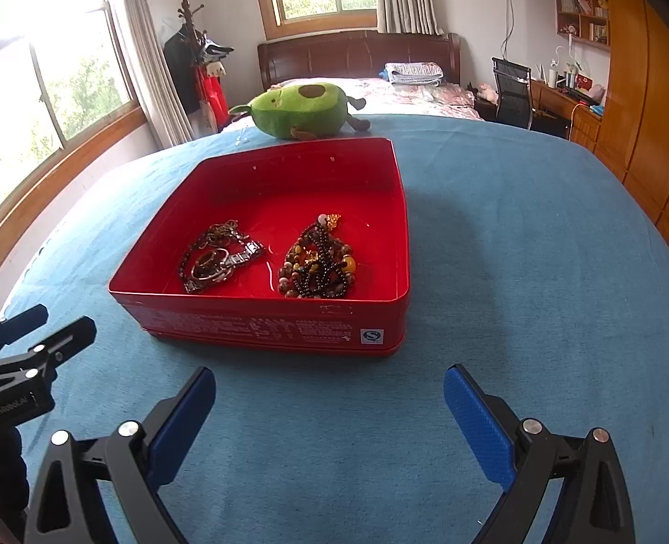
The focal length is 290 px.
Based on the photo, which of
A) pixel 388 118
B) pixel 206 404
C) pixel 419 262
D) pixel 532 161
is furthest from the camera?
pixel 388 118

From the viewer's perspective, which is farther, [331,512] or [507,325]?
[507,325]

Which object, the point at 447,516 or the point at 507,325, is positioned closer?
the point at 447,516

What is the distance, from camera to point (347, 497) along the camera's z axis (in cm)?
13.7

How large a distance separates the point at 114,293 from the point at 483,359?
1.003 feet

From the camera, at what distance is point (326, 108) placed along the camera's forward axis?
1.440 feet

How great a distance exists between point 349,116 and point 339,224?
29.2 centimetres

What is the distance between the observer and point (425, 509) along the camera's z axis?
124 mm

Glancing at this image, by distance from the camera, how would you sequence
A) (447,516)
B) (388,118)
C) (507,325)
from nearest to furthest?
(447,516), (507,325), (388,118)

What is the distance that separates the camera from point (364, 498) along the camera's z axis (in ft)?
0.443

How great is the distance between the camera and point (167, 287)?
0.275 metres

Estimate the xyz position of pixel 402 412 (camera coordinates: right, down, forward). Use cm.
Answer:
(4.7, 9.5, 17.2)

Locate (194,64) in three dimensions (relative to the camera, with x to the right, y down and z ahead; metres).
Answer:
(-1.072, -1.639, 1.572)

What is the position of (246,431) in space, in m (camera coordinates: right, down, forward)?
(-0.062, 0.112, 0.172)

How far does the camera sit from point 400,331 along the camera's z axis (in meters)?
0.183

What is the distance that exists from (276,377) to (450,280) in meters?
0.170

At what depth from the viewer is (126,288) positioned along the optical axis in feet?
0.709

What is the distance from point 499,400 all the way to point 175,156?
0.773m

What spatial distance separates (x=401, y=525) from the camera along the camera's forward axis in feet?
0.391

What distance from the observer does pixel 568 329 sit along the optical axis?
18.7 cm

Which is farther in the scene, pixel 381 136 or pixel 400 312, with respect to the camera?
pixel 381 136

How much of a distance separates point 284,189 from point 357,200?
10.1 cm

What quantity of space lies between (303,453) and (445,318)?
14.9cm
